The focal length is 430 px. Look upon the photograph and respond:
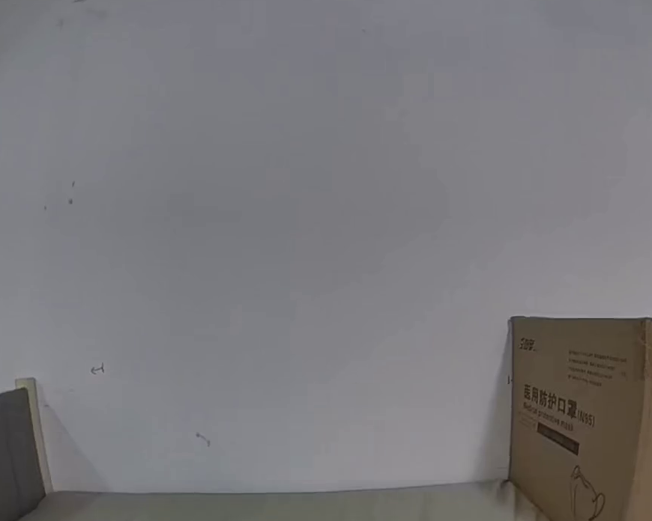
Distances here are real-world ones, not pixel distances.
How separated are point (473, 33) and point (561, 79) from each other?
0.33 m

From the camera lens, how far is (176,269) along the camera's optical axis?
120.1cm

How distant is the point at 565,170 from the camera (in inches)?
48.87

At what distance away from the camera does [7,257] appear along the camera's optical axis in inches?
47.86

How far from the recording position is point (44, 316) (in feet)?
3.88

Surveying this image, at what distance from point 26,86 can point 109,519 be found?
5.057ft

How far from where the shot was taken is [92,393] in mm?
1145

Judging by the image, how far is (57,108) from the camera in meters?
1.30

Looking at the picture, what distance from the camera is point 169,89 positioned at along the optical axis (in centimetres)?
129.3

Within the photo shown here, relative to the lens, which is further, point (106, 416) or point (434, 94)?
point (434, 94)

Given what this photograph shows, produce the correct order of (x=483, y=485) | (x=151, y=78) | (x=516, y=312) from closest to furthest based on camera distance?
(x=483, y=485) → (x=516, y=312) → (x=151, y=78)

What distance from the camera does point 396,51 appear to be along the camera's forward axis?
1.30m

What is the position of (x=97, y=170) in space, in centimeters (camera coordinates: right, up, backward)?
(-71.6, 32.8, -125.4)

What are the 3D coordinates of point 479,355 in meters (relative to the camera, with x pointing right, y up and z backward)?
(0.445, -0.259, -1.161)

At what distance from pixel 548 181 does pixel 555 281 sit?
31.7 centimetres

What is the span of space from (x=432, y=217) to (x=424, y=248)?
95 millimetres

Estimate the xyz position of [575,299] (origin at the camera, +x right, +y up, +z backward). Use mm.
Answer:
(767, -79, -1180)

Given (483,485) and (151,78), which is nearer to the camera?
(483,485)

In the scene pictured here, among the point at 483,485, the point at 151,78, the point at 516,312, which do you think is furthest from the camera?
the point at 151,78

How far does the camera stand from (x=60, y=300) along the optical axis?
1.19 meters

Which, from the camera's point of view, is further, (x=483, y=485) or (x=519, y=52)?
(x=519, y=52)

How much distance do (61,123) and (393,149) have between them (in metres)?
1.11

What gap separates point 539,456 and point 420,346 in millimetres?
448
